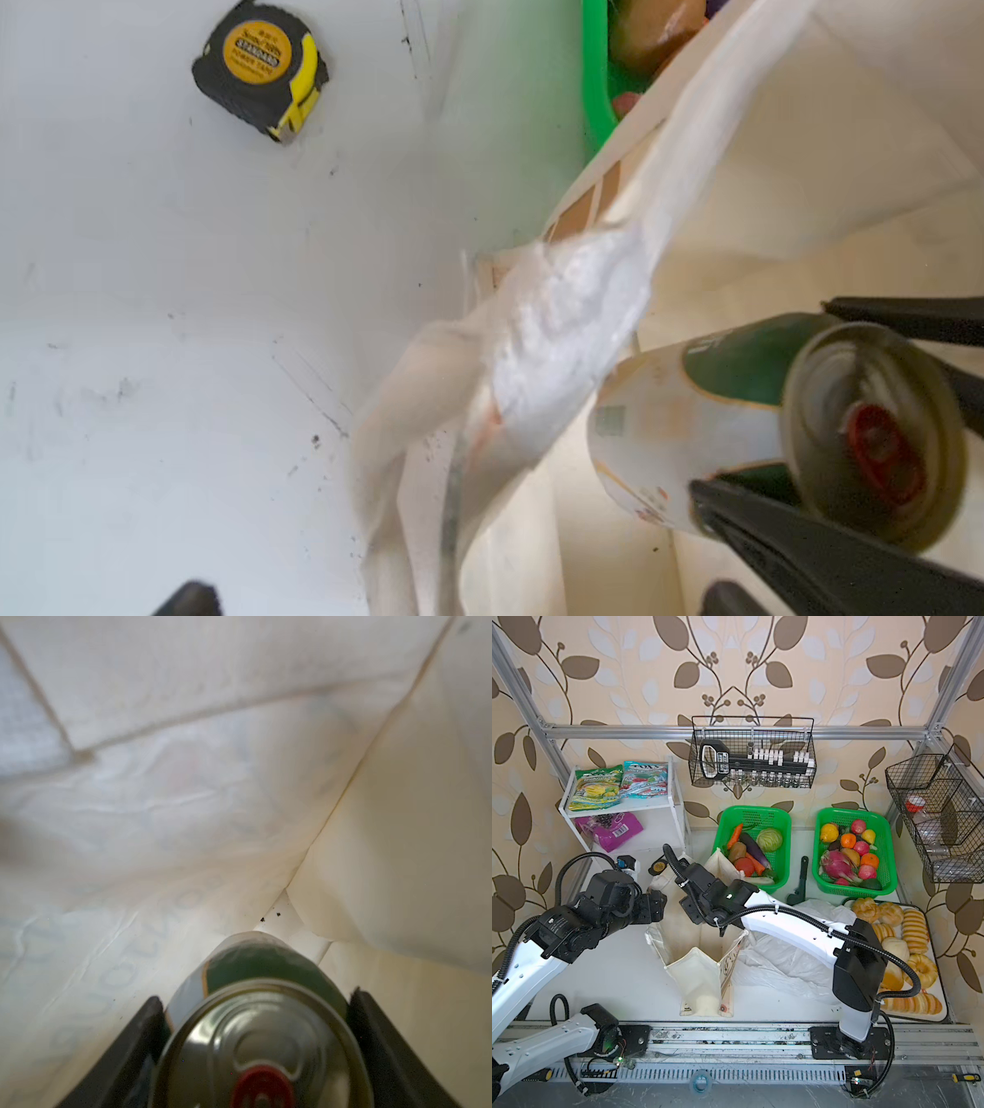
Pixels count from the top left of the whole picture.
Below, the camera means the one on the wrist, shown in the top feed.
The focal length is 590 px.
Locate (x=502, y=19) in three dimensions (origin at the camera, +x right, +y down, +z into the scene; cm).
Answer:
(0.7, -20.7, 44.0)

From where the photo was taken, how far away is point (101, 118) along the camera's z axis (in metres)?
0.353

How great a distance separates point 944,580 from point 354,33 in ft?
1.369

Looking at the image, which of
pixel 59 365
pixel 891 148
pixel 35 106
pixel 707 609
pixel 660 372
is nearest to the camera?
pixel 707 609

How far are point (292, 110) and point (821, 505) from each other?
1.086ft

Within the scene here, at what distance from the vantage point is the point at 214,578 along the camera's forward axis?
30.3 centimetres

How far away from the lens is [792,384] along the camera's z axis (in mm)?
151

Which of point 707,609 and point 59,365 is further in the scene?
point 59,365

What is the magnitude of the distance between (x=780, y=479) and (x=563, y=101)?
335 millimetres

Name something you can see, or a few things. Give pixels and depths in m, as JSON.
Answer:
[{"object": "tape measure", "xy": [266, 68], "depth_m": 0.349}]

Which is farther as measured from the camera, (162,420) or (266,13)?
(266,13)

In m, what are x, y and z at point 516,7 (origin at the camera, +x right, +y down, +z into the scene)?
(0.018, -0.218, 0.446)

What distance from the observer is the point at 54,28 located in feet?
1.189

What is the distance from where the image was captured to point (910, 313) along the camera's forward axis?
6.27 inches

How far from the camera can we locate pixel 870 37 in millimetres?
126

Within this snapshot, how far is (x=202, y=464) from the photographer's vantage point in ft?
1.036

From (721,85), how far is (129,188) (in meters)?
0.362

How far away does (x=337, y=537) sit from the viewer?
32.1 cm
